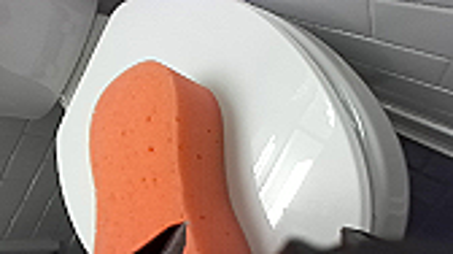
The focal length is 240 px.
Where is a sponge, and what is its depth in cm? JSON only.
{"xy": [155, 168], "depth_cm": 17.0}
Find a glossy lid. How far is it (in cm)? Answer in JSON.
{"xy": [284, 101], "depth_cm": 19.3}
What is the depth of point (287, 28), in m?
0.24
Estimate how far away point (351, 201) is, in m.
0.15
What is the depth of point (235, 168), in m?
0.20
